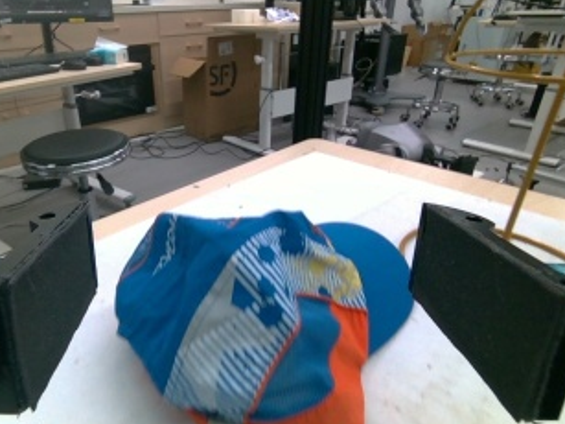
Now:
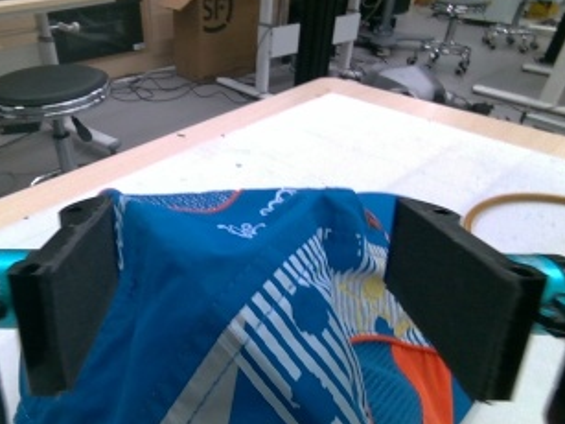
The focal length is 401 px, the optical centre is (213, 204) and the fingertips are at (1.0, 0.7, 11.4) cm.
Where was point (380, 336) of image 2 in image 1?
[321, 296]
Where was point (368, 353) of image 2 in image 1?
[312, 304]
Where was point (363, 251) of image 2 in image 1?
[305, 242]
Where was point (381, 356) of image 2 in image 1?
[321, 307]
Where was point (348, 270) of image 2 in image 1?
[298, 253]
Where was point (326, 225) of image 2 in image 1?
[282, 227]
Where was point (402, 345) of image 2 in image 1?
[337, 305]
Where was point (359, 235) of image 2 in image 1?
[302, 233]
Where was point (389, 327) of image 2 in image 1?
[328, 293]
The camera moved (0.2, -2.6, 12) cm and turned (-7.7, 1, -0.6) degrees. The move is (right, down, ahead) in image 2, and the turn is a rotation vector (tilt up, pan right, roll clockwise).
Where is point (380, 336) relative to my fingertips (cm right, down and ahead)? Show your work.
Same point in image 1: (321, 296)
Lens distortion: small
Without the rotation = (321, 296) rotated by (7.7, -1, 0.6) degrees = (311, 241)
Shift in y = 241 − 336 = -95 px
Pixels from centre = 241 − 204 = 37 px
Depth = (focal length × move down − pixels from centre × move ahead) / shift = (401 × (-2.6) − 37 × 12) / (-95) = (-1042.6 − 444) / (-95) = -1486.6 / (-95) = 15.6 cm
Right of the camera = (x − centre x) × depth / focal length = (380 − 213) × 15.6 / 401 = 6.5 cm
Down from the camera = (y − centre y) × depth / focal length = (336 − 204) × 15.6 / 401 = 5.1 cm
Offset = (right, down, depth) − fingertips = (6.5, 5.1, 15.6) − (1.0, 0.7, 11.4) = (5.5, 4.4, 4.2) cm
Is that point where the fingertips would close? no
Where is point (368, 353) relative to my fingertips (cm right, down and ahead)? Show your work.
Same point in image 1: (312, 304)
Lens distortion: small
Without the rotation = (312, 304) rotated by (7.7, -1, 0.6) degrees = (302, 249)
Shift in y = 249 − 353 = -104 px
Pixels from centre = 249 − 204 = 45 px
Depth = (focal length × move down − pixels from centre × move ahead) / shift = (401 × (-2.6) − 45 × 12) / (-104) = (-1042.6 − 540) / (-104) = -1582.6 / (-104) = 15.2 cm
Right of the camera = (x − centre x) × depth / focal length = (368 − 213) × 15.2 / 401 = 5.9 cm
Down from the camera = (y − centre y) × depth / focal length = (353 − 204) × 15.2 / 401 = 5.6 cm
Offset = (right, down, depth) − fingertips = (5.9, 5.6, 15.2) − (1.0, 0.7, 11.4) = (4.9, 4.9, 3.8) cm
Is that point where the fingertips would close? no
